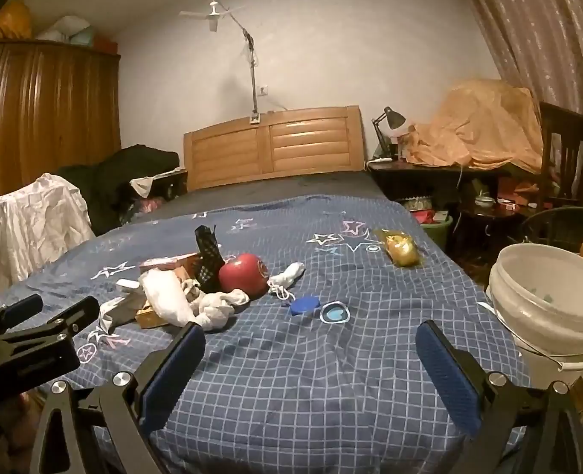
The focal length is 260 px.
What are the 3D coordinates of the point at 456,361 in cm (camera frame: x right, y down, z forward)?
(5.9, 4.5, 7.3)

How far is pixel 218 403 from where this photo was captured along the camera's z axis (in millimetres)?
203

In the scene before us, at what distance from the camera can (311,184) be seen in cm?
158.2

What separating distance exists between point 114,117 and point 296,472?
3039 mm

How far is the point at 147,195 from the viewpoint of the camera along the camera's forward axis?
5.602 feet

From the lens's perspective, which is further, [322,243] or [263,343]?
[322,243]

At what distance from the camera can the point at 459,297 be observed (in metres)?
0.28

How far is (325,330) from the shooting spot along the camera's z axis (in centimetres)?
27.5

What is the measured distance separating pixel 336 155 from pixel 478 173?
107.1 centimetres

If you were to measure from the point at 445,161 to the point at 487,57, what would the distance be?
4.521 ft

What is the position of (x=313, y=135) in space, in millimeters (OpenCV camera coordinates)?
(159, -791, 1928)

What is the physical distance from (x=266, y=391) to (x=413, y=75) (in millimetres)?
2298

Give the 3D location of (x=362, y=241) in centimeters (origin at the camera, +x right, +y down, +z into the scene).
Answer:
(14.9, 0.9, 53.9)

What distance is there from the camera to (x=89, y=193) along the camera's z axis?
5.020 feet

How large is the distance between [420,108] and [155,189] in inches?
85.94

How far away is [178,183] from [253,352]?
2.10 meters

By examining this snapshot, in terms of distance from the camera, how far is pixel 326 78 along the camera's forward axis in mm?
1815

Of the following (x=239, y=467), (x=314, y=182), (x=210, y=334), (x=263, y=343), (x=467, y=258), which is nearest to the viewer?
(x=239, y=467)

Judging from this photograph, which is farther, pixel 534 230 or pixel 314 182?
pixel 314 182

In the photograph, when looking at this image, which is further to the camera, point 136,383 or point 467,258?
point 467,258

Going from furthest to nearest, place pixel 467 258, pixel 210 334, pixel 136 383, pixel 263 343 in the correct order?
pixel 467 258
pixel 210 334
pixel 263 343
pixel 136 383

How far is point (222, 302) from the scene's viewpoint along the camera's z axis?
13.26 inches

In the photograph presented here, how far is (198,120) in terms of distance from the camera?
2068 millimetres
